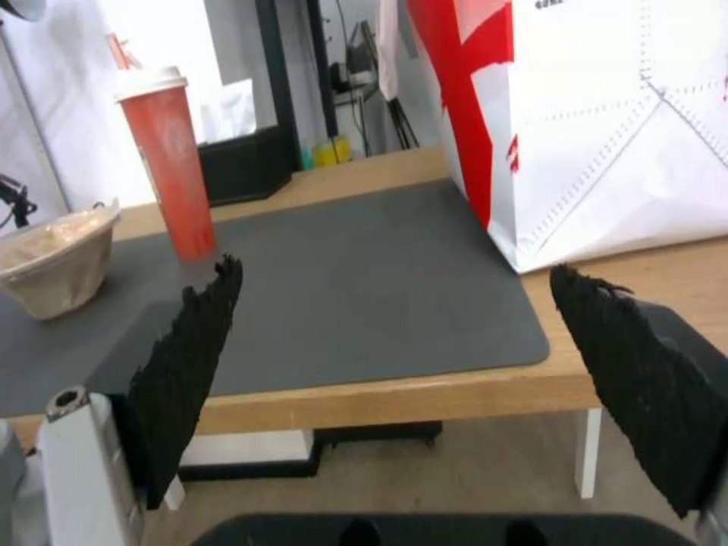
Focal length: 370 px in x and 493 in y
Along the viewing direction, how far away is the surface at <78, 315>?
a: 12 inches b: 17 inches
b
Along the viewing direction, how far away is the beige paper-like bowl @ <57, 262>?
a: 16 inches b: 7 inches c: 10 inches
a
Along the viewing direction, how far away is the tall red cup @ <167, 162>?
a: 19 inches b: 9 inches
a
Along the viewing direction, how far away is the surface at <467, 337>?
a: 2 inches b: 11 inches c: 4 inches d: 6 inches
b
Along the viewing direction, how far away is the surface at <327, 501>?
a: 67 inches b: 18 inches c: 44 inches d: 28 inches
c
Along the viewing direction, how far away is the surface at <685, 111>?
a: 20 inches b: 11 inches
b
Estimate depth: the surface at <269, 40>.
a: 18 inches b: 37 inches
b
